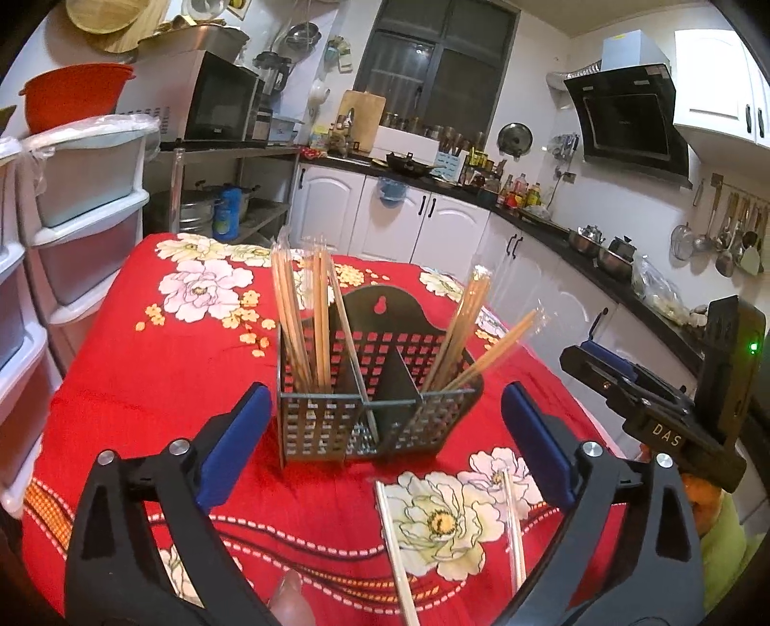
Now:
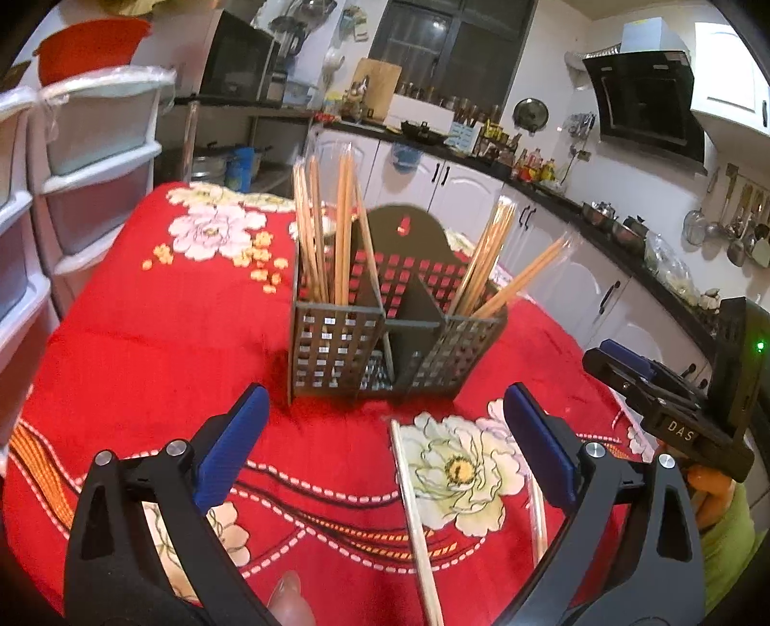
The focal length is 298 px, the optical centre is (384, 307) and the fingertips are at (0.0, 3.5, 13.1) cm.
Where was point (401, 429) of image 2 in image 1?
[385, 488]
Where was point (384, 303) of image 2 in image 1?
[366, 375]
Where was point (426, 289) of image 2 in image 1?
[404, 361]
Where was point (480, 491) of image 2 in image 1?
[460, 540]
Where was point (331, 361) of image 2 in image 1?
[317, 435]
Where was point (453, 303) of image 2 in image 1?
[431, 370]
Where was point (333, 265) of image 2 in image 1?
[313, 346]
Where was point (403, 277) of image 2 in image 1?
[382, 350]
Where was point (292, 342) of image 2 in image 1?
[280, 423]
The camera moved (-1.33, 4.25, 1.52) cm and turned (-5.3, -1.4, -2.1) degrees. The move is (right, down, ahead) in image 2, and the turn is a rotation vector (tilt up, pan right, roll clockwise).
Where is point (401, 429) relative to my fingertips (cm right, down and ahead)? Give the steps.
In image 1: (385, 488)
Lens distortion: too large to triangulate
Depth by eye ≈ 24.8 cm
Right of the camera ≈ 1.6 cm
Down from the camera ≈ 10.8 cm
From the fingertips = (right, down, depth) - fingertips = (1.6, 10.8, 24.8) - (0.0, 3.5, 13.1) = (1.6, 7.3, 11.7) cm
Between the fingers? no
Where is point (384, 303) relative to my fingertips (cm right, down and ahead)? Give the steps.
In image 1: (366, 375)
Lens distortion: small
Without the rotation = (366, 375) rotated by (5.3, 1.4, 2.1) degrees = (372, 346)
Disparity in y = 346 - 303 = 43 px
Pixels from centre = 346 - 307 = 39 px
Depth = (focal length × move down - pixels from centre × move ahead) / disparity = (298 × 4.25 - 39 × 1.52) / 43 = (1266.5 - 59.28) / 43 = 1207.22 / 43 = 28.1 cm
Right of the camera = (x - centre x) × depth / focal length = (384 - 384) × 28.1 / 298 = 0.0 cm
Down from the camera = (y - centre y) × depth / focal length = (303 - 307) × 28.1 / 298 = -0.4 cm
From the fingertips = (right, down, depth) - fingertips = (0.0, -0.4, 28.1) - (0.0, 3.5, 13.1) = (0.0, -3.9, 15.0) cm
Between the fingers? no
